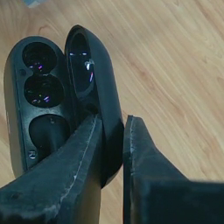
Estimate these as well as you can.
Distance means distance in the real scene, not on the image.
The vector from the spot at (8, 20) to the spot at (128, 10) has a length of 154 millimeters.
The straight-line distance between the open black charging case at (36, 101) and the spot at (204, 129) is 360 millimeters.
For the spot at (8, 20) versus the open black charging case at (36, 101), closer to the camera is the open black charging case at (36, 101).
